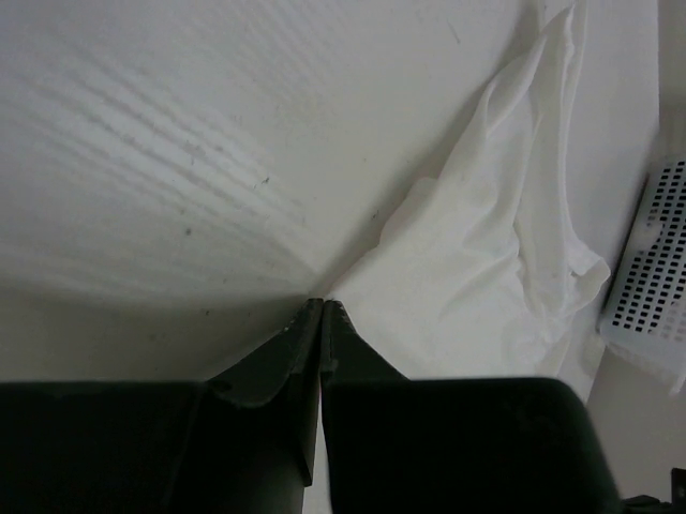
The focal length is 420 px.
distance camera the surface at [294, 202]
[1] 30 centimetres
[2] 46 centimetres
[3] 13 centimetres
[4] 20 centimetres
Answer: [3] 13 centimetres
Please tell me the depth of the surface at [286, 18] as seen from the camera.
[1] 21 centimetres
[2] 7 centimetres
[3] 12 centimetres
[4] 37 centimetres
Answer: [3] 12 centimetres
Let me know the depth of the surface at [28, 310].
[1] 9 centimetres
[2] 5 centimetres
[3] 15 centimetres
Answer: [1] 9 centimetres
Looking at this photo, would you say the surface at [647, 381] is nearer to the camera than the surface at [178, 26]?
[1] Yes
[2] No
Answer: [2] No
Q: distance between the surface at [107, 42] and the surface at [28, 310]?
[1] 6 centimetres
[2] 1 centimetre
[3] 2 centimetres
[4] 3 centimetres
Answer: [1] 6 centimetres
The surface at [107, 42] or the surface at [340, 57], which one's closer?
[1] the surface at [340, 57]
[2] the surface at [107, 42]
Answer: [2] the surface at [107, 42]
Find the distance between the surface at [178, 26] and the surface at [647, 381].
[1] 130 centimetres
[2] 86 centimetres
[3] 38 centimetres
[4] 57 centimetres
Answer: [2] 86 centimetres
Say how far the surface at [340, 57] is from the surface at [294, 202].
[1] 23 centimetres
[2] 5 centimetres
[3] 11 centimetres
Answer: [2] 5 centimetres
